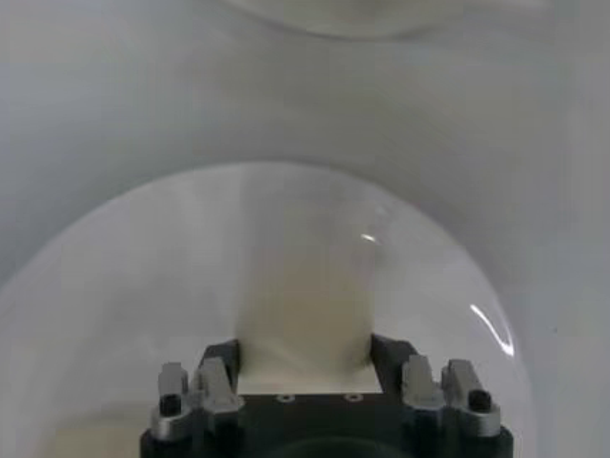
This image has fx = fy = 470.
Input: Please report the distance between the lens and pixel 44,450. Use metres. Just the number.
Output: 0.213
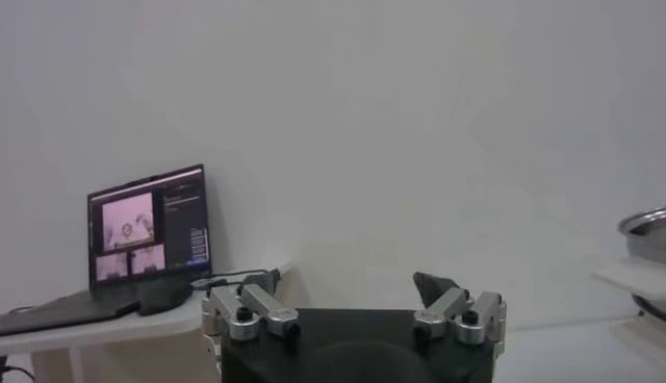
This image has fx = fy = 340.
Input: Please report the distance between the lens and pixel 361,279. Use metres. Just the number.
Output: 0.733
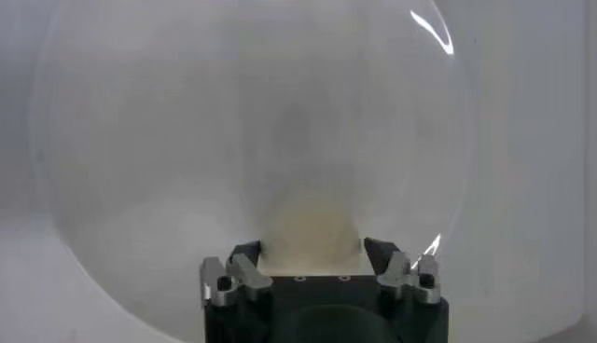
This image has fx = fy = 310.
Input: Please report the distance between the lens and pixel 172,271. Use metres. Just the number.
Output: 0.213
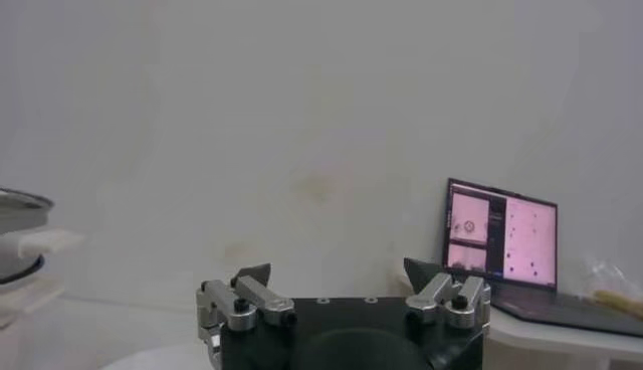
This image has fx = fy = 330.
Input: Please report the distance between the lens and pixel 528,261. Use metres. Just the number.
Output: 0.890
